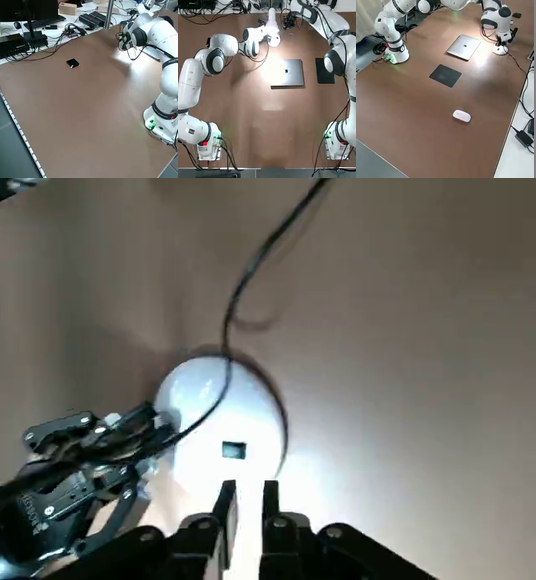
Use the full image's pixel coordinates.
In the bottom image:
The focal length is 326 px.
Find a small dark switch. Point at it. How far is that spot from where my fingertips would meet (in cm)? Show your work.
Where the fingertips would meet: at (251, 493), depth ~ 15.6 cm
Small dark switch: at (233, 450), depth ~ 28.5 cm
Ahead = object depth - fingertip depth = 28.5 - 15.6 = 12.9 cm
Right of the fingertips ~ -2.3 cm
Down from the fingertips ~ 0.6 cm
Straight-line distance = sqrt(ahead**2 + right**2 + down**2) = sqrt(12.9**2 + (-2.3)**2 + 0.6**2) = 13.1 cm
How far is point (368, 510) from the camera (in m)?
0.252
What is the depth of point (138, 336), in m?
0.331
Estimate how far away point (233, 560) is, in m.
0.313
